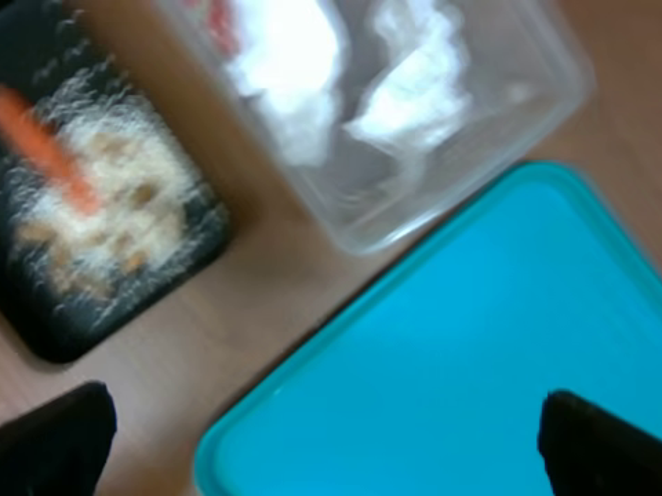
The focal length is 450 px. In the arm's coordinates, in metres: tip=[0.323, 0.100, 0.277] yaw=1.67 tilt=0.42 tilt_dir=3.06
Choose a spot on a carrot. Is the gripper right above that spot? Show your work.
Carrot: at (3, 105)
Where the gripper would land: (300, 273)
Error right in the picture ≈ -0.231 m
Error up in the picture ≈ 0.130 m
Picture right, in the arm's axes = (cos(yaw), sin(yaw)) = (cos(1.67), sin(1.67)) = (-0.099, 0.995)
Picture up, in the arm's axes = (-sin(yaw), cos(yaw)) = (-0.995, -0.099)
Move = error right * picture right + error up * picture up = -0.231 * (-0.099, 0.995) + 0.130 * (-0.995, -0.099) = (-0.106, -0.243) m
Goal = tip + move = (0.323, 0.100) + (-0.106, -0.243) = (0.217, -0.143) m
Distance to move = sqrt((-0.106)^2 + (-0.243)^2) = 0.265 m
Lined up (within 0.02 m)? 0.265 >= 0.02, so no
